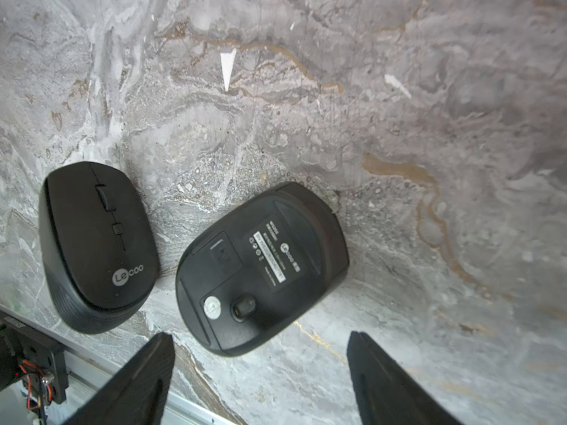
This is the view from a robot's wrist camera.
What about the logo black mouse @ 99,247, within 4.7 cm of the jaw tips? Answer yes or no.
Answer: no
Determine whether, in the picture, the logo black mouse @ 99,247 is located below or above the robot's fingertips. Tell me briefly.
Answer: In the picture, the logo black mouse @ 99,247 is above the robot's fingertips.
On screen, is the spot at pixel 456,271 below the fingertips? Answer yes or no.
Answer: No.
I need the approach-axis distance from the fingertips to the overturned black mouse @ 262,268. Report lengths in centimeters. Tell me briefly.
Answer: To be level with the overturned black mouse @ 262,268, the gripper must still advance 2 cm.
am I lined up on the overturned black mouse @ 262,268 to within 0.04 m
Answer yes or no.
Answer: yes
